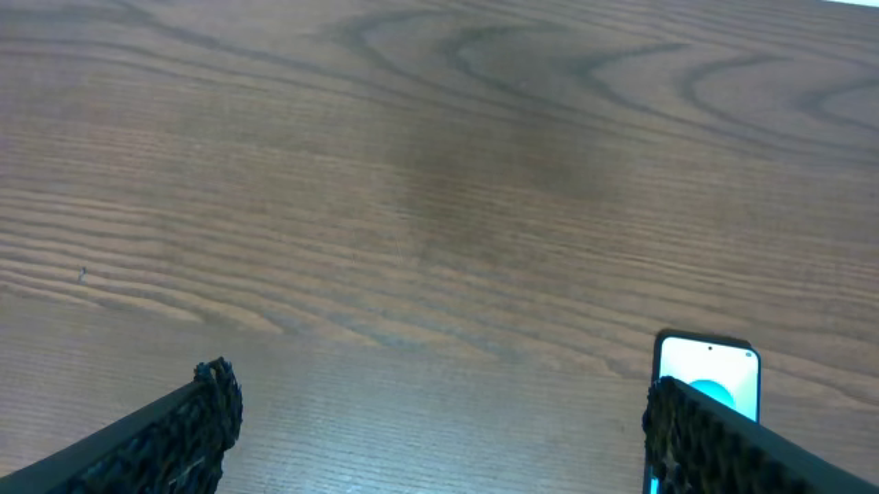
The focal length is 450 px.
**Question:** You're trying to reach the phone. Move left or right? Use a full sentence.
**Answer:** The lateral correction needed for the phone is to the right.

